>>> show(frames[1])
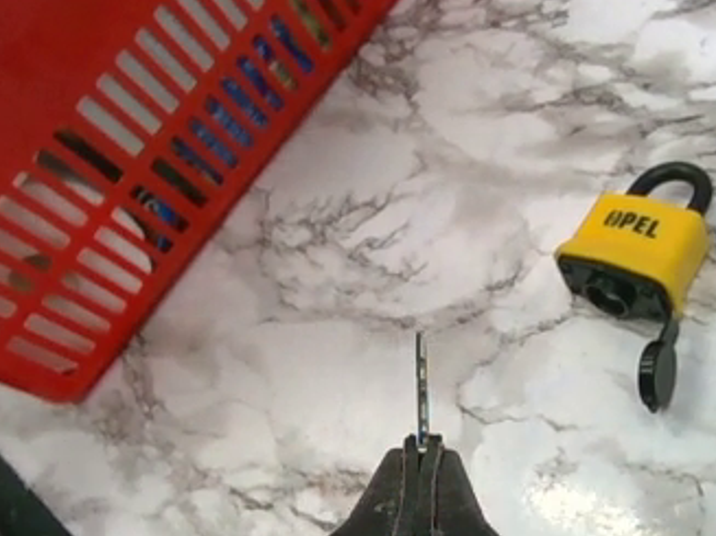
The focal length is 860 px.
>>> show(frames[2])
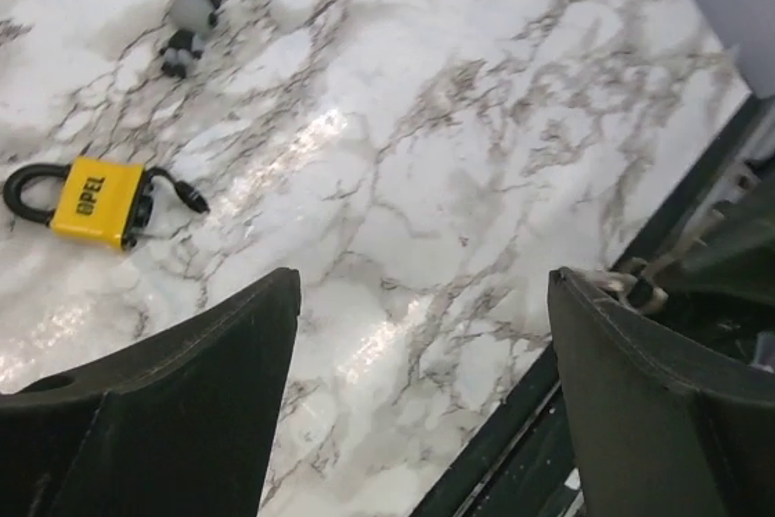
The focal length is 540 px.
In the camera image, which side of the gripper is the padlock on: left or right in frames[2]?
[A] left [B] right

A

